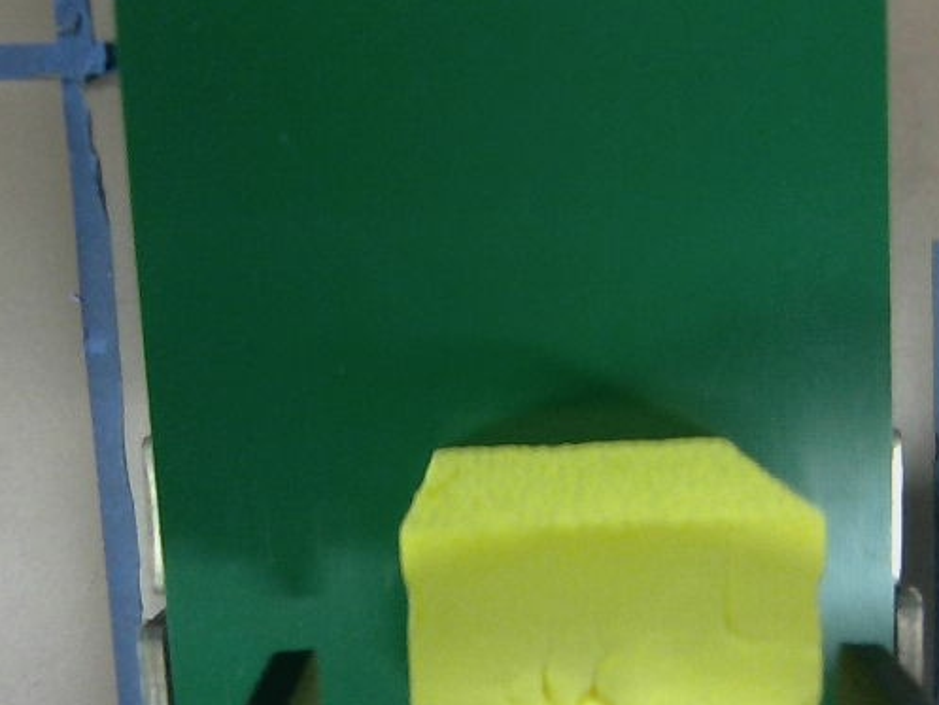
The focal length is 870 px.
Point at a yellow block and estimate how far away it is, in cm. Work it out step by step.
Location: (611, 639)
Edge pixels: (408, 628), (820, 622)
Apparent size = sqrt((820 - 408)**2 + (628 - 622)**2) = 412 px
Actual size ~ 6.3 cm
Distance = focal length * actual size / apparent size = 870 * 6.3 / 412 = 13.3 cm
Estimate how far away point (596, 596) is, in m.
0.133
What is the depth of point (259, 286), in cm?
17.4
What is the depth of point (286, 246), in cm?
17.4
